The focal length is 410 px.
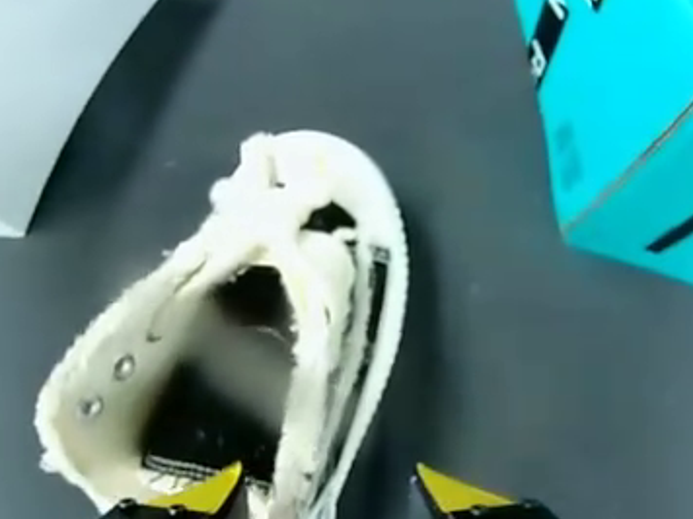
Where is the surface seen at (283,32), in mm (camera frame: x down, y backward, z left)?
(-187, -297, 48)

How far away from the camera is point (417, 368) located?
199 millimetres

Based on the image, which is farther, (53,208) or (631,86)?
(53,208)

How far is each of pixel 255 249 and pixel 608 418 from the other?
8.12 inches

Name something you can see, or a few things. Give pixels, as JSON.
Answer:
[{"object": "teal shoebox", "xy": [682, 121]}, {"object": "shoe", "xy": [236, 313]}]

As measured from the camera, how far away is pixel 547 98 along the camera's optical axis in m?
0.249

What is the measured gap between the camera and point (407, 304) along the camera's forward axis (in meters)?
0.211

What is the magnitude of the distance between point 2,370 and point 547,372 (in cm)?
33.6

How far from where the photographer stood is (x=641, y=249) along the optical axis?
20.1 centimetres

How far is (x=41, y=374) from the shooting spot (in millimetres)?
195

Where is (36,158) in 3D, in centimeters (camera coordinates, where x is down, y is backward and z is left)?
(-8.4, -23.1, 22.1)

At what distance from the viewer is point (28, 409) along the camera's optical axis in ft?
0.612

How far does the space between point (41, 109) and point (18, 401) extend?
20.4 centimetres

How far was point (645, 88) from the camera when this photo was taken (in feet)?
0.442

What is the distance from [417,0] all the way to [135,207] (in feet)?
0.953

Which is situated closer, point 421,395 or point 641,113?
point 641,113

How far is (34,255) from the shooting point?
226 millimetres

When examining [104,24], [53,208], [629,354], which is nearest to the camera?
[629,354]
